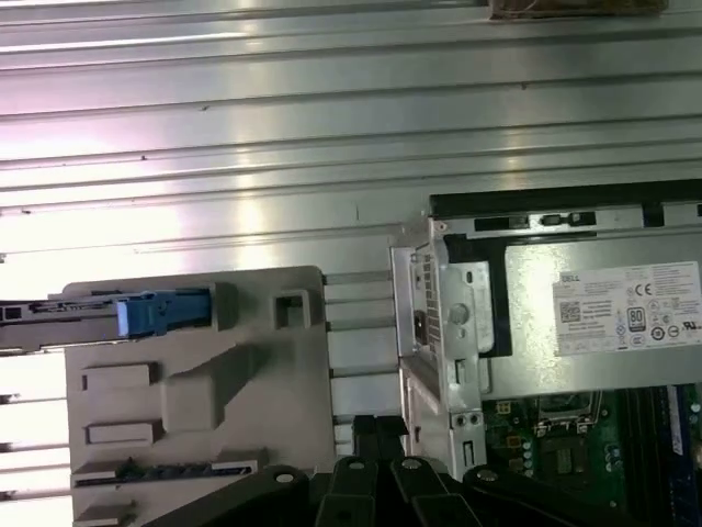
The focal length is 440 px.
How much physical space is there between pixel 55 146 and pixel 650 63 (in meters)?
0.537

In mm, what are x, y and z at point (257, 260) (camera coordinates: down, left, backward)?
(-7, 78, -374)

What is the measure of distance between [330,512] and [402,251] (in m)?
0.289

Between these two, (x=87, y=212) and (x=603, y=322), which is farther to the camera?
(x=87, y=212)

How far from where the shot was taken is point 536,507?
0.101 metres

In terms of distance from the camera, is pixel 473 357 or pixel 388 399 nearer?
pixel 473 357

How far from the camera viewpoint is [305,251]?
375mm

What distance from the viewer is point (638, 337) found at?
21.8 cm

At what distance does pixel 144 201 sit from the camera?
37.5 centimetres

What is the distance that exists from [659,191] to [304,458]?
0.309 metres

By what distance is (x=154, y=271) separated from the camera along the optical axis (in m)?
0.371

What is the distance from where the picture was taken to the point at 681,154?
0.389 meters

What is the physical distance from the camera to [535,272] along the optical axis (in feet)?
0.714

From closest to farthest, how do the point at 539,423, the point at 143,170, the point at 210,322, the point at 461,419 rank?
the point at 461,419 < the point at 210,322 < the point at 539,423 < the point at 143,170

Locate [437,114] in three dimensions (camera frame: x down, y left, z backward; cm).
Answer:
(-13.6, -7.8, -38.4)

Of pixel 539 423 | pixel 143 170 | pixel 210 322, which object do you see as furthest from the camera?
pixel 143 170

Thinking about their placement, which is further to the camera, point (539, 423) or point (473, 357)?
point (539, 423)

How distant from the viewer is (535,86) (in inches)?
15.28

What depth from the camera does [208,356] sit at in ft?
1.181

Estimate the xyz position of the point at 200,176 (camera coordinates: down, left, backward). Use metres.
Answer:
(-0.080, 0.129, -0.377)

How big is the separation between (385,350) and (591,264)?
19.3 cm

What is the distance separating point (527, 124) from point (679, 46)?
162mm

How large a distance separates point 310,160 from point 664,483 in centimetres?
39.5
